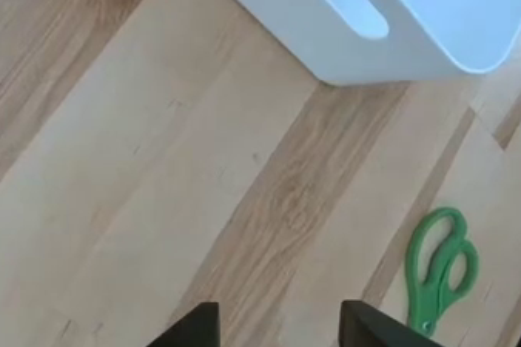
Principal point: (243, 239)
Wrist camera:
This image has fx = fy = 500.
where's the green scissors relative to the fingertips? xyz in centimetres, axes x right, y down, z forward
[10.2, 1.4, 18.5]
